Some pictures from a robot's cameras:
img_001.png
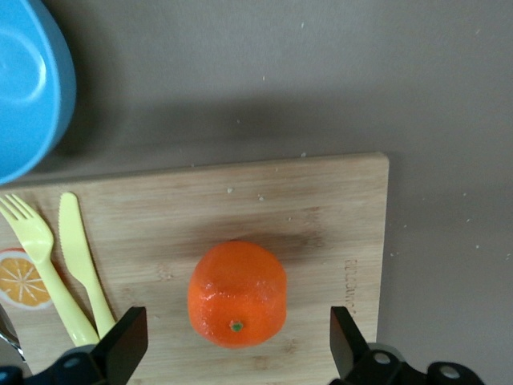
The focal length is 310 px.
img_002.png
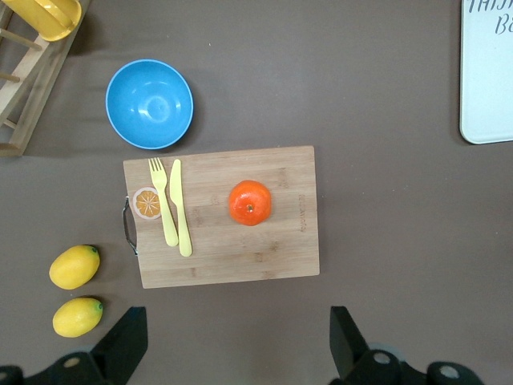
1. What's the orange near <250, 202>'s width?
0.068 metres.
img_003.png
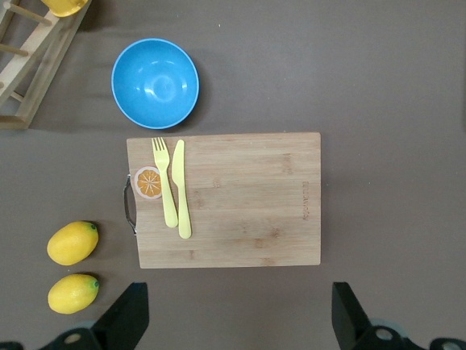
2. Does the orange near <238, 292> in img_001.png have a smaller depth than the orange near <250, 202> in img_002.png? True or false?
True.
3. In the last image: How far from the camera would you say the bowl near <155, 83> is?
0.510 metres.
